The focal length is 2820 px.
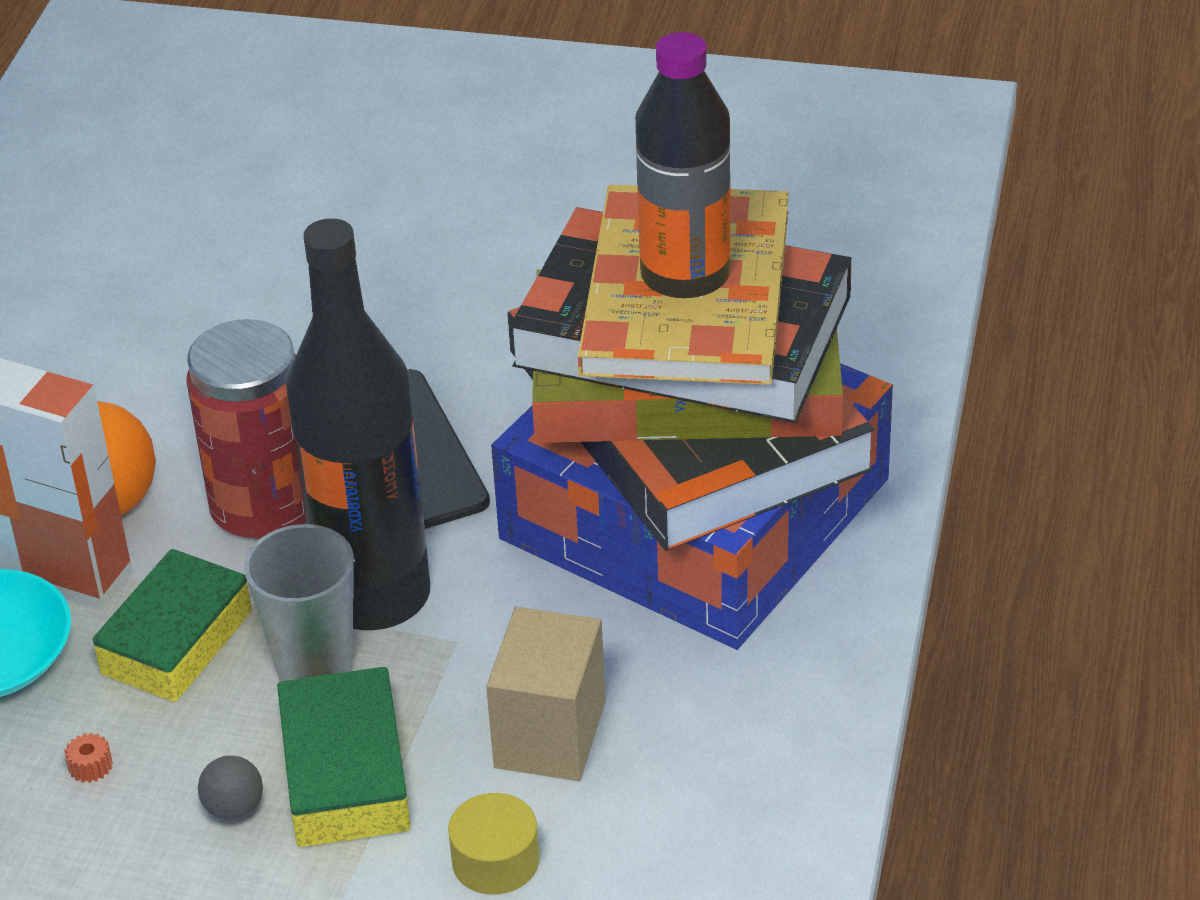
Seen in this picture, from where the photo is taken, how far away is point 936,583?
107.36 inches

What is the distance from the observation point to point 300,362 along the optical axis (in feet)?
5.69

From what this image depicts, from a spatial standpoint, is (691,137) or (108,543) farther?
(108,543)

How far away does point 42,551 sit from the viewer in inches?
73.37

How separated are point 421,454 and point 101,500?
24.1 cm

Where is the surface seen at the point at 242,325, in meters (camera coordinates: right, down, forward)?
(-0.237, -0.083, 1.873)

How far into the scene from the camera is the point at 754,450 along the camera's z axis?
5.871ft

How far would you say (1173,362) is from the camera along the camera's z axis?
9.688 ft

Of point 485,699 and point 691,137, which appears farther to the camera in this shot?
point 485,699

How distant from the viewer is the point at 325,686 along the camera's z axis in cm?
177.1

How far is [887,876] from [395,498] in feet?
2.78

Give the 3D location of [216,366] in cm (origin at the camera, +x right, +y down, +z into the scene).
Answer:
(-25.0, -5.5, 184.3)

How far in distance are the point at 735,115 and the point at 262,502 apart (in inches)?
23.03

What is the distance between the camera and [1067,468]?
2840mm

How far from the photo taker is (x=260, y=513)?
1901 mm

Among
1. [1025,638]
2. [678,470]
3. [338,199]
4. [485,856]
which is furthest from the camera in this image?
[1025,638]

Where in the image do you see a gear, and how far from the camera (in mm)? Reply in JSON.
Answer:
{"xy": [88, 757], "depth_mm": 1761}

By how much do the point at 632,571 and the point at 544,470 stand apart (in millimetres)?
88
